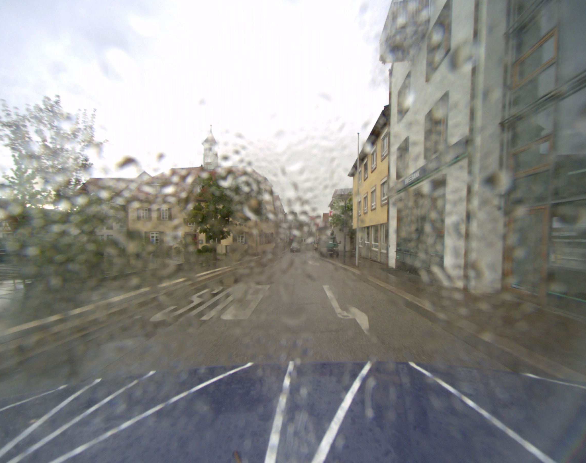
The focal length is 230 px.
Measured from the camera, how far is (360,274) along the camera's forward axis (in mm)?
11402

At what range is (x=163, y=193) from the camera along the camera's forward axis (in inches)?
1201

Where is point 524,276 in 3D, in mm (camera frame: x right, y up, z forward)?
(6183, -1210, 6159)

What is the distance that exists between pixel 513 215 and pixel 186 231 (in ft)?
98.4

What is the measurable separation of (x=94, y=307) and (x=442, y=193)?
11.8 m

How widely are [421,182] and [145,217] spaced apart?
31.3 metres

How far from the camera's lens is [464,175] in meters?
7.01

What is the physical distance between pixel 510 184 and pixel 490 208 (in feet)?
2.29

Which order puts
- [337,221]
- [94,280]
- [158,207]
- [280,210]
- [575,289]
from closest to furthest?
[575,289], [94,280], [158,207], [337,221], [280,210]

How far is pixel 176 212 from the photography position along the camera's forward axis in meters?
29.2

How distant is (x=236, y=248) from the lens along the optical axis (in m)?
27.8

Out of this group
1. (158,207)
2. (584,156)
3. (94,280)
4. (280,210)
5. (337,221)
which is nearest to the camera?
(584,156)

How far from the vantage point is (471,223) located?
6.54m

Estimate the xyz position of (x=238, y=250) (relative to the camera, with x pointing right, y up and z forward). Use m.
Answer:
(-6.69, -2.41, 28.39)

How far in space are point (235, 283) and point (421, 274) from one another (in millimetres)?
22692

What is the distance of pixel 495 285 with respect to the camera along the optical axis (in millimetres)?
6215

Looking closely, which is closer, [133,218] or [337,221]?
[133,218]

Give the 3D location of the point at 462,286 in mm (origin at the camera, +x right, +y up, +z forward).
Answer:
(5098, -1681, 6921)

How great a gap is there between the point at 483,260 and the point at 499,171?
2.38m

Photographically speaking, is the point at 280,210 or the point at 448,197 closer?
the point at 448,197

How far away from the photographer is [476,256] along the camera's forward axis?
6.30 m

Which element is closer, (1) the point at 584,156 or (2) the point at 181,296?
(1) the point at 584,156

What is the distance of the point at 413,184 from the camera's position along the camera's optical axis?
34.8 feet
